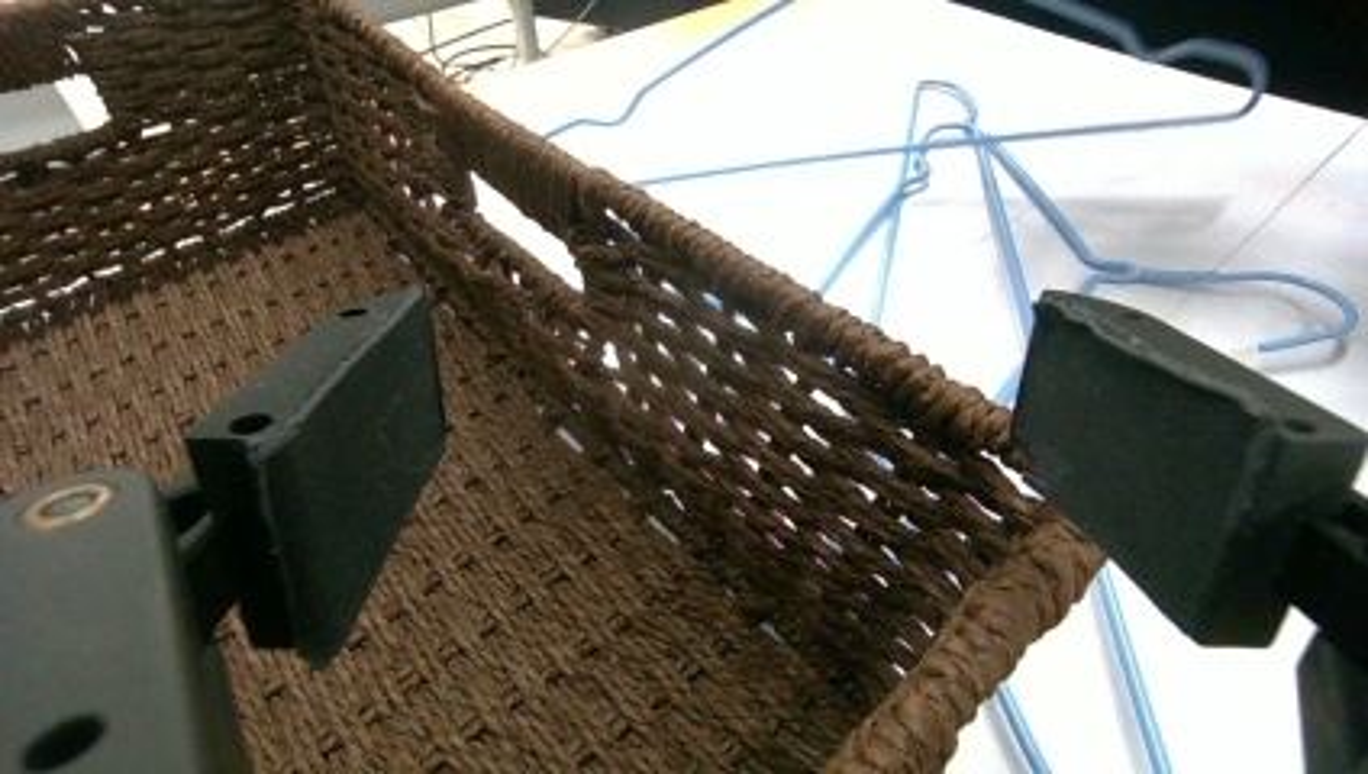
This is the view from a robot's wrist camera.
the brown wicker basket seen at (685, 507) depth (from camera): 23 centimeters.
